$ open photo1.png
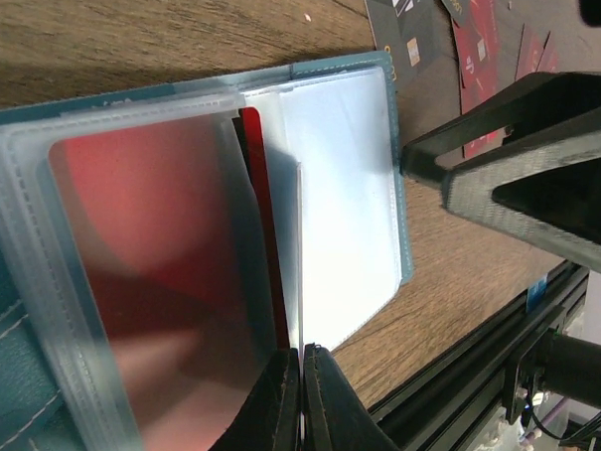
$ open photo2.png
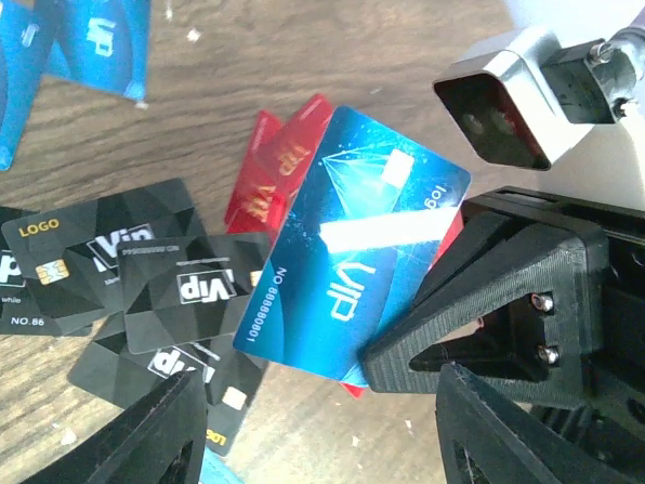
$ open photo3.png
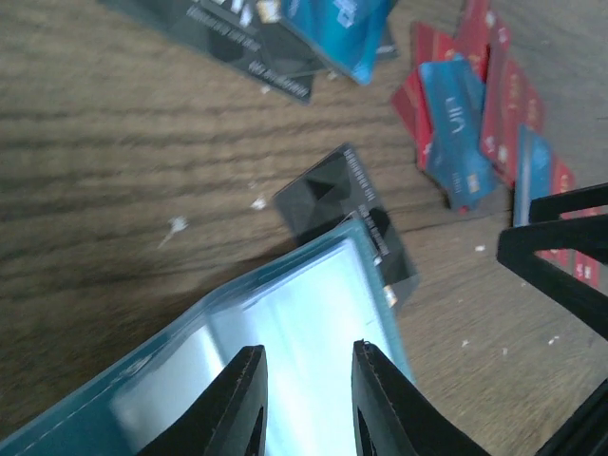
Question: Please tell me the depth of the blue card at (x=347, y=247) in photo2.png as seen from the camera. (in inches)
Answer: 5.4 inches

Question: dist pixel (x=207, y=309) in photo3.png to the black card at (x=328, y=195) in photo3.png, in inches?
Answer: 2.9 inches

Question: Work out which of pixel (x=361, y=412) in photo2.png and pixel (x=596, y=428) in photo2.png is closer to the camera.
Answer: pixel (x=361, y=412) in photo2.png

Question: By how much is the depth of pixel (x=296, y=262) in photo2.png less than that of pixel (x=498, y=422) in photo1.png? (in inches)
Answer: 8.3 inches

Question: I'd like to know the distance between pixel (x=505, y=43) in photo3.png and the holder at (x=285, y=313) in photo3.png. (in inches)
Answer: 10.4 inches

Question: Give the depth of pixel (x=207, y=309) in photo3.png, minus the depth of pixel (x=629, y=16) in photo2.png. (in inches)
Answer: -15.4 inches

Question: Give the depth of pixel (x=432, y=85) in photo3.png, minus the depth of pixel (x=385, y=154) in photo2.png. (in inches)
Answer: 3.1 inches

